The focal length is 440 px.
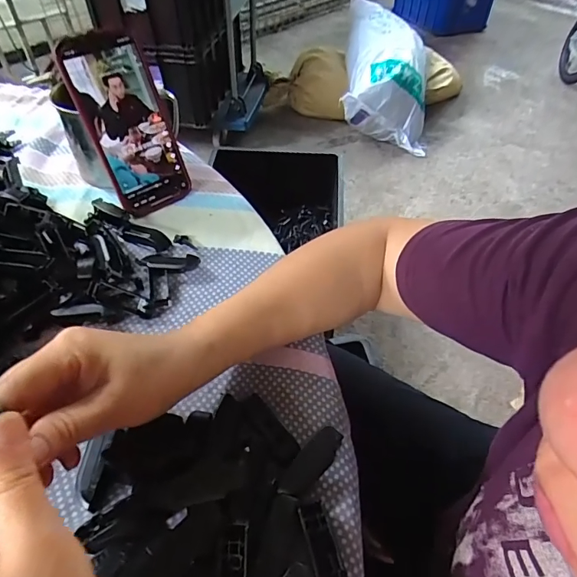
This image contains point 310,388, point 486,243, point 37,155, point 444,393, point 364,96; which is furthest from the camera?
point 364,96

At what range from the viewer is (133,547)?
24.4 cm

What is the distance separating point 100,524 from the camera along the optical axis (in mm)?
256

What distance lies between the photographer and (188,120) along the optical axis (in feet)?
6.27

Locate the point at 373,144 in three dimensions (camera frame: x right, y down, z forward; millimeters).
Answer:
(392, -664, 2059)

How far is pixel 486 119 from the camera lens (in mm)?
2359

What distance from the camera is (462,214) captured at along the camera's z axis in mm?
1859

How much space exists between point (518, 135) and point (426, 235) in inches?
92.17

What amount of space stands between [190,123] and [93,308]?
175.2 cm

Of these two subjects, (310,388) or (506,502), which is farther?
(310,388)

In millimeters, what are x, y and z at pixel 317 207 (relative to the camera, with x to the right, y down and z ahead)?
(99, -276, 1515)

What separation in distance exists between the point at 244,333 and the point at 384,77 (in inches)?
76.11

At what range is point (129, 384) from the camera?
9.06 inches

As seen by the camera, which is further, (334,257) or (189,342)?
(334,257)

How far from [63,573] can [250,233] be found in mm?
331

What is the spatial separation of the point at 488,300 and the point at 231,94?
200.0 cm

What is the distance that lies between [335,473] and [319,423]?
3.5cm

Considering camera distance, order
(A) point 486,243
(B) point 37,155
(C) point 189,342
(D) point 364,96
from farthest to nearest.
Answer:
(D) point 364,96 > (B) point 37,155 > (A) point 486,243 > (C) point 189,342

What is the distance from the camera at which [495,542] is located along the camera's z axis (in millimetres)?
277

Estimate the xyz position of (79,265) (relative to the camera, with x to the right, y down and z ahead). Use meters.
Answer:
(-0.182, -0.020, 0.382)

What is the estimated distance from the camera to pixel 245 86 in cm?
231.9

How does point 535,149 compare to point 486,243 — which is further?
point 535,149

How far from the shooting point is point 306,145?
2166mm
